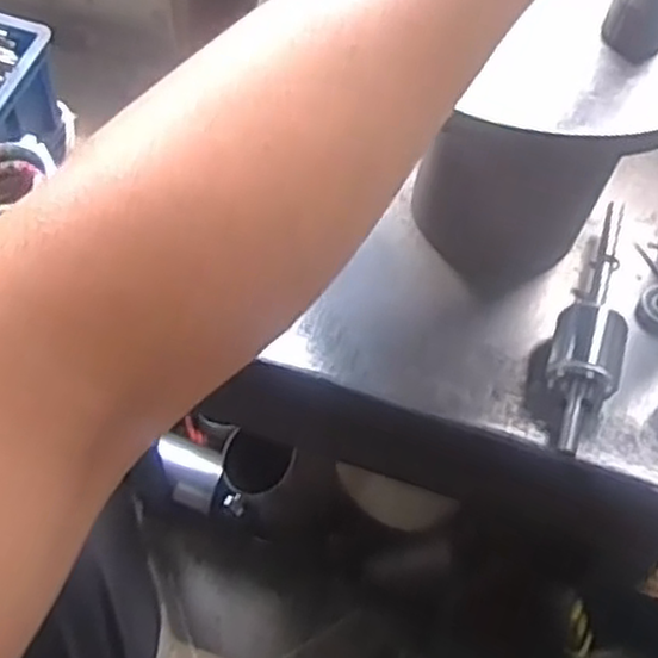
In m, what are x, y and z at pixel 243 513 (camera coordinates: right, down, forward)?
(-0.093, 0.199, 0.939)

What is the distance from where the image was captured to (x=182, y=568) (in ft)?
3.177

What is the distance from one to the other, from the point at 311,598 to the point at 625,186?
535mm

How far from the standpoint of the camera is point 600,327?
1.992ft

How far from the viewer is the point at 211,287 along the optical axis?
0.244 m

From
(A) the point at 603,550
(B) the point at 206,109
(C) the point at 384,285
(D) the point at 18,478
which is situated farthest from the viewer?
(A) the point at 603,550

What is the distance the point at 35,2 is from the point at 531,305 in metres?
1.075

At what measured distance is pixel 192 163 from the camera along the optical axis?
0.239 meters

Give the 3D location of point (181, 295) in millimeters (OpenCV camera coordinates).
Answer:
(-41, -10, 238)

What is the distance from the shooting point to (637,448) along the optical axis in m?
0.608

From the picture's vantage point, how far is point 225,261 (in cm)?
24.3

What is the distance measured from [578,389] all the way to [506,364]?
0.061 metres

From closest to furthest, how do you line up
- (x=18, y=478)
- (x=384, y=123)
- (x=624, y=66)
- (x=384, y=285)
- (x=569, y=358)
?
(x=18, y=478) < (x=384, y=123) < (x=624, y=66) < (x=569, y=358) < (x=384, y=285)

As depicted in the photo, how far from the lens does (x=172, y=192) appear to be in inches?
9.20

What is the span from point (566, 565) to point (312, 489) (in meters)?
0.286

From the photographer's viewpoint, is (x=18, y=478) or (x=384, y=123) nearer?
(x=18, y=478)

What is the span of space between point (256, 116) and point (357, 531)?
2.472 ft

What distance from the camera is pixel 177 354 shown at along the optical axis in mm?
248

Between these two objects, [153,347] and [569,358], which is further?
[569,358]

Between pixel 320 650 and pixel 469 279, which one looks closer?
pixel 469 279

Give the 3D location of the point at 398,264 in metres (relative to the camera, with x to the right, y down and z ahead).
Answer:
(0.053, -0.051, 0.669)

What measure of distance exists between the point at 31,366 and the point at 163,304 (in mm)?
40

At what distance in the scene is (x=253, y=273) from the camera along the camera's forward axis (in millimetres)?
256
